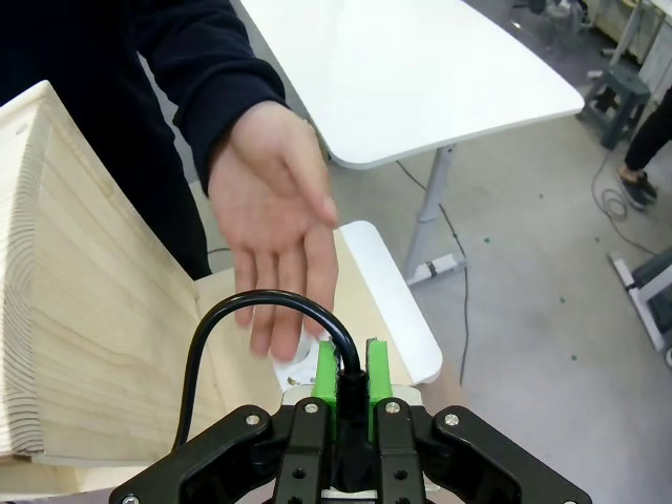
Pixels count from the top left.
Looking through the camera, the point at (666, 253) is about 1.23 m away.
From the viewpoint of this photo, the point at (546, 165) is 1.74 m away.
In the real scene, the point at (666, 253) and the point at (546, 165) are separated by 0.78 m, point to point.
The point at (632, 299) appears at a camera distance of 1.37 m.
